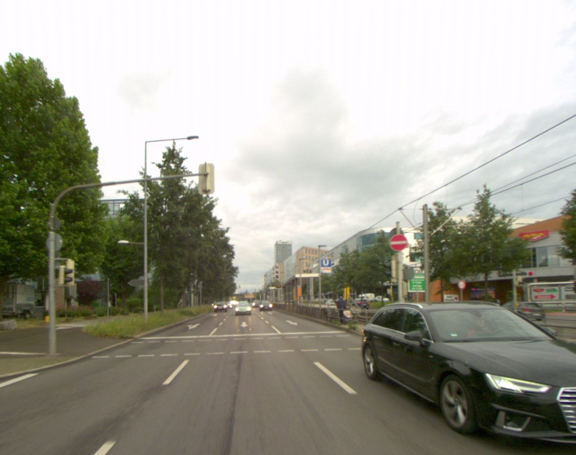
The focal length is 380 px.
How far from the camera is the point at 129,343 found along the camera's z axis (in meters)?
14.6

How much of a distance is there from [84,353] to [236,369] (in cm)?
651

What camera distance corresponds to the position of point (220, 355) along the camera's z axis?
35.7 feet

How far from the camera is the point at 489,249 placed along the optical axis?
42051 mm

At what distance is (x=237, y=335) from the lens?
1713 cm

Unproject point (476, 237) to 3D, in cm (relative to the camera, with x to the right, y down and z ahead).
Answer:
(1970, 158, 4423)

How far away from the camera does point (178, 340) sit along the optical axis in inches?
605

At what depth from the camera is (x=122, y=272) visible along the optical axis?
42004 millimetres

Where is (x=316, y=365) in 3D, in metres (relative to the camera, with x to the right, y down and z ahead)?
(0.66, 3.46, 9.22)

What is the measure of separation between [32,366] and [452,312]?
47218mm

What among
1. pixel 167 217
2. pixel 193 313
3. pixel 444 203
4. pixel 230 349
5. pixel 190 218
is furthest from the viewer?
pixel 444 203

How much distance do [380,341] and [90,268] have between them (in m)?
27.2

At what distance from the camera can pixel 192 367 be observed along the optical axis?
8945 mm

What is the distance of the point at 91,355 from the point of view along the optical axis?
36.6ft

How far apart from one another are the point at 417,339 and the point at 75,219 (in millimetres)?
23301

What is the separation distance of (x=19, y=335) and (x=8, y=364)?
26.0ft

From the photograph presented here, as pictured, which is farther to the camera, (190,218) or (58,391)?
(190,218)

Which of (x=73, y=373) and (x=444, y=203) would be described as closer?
(x=73, y=373)

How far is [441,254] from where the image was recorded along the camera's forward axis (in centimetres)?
5540

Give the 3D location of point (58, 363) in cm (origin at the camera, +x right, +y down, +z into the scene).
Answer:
(-669, 386, 971)

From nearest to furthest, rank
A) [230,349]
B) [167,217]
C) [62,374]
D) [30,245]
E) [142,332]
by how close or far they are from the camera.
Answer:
[62,374]
[230,349]
[142,332]
[30,245]
[167,217]

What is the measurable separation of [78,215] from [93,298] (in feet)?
158

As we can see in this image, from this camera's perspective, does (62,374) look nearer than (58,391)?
No
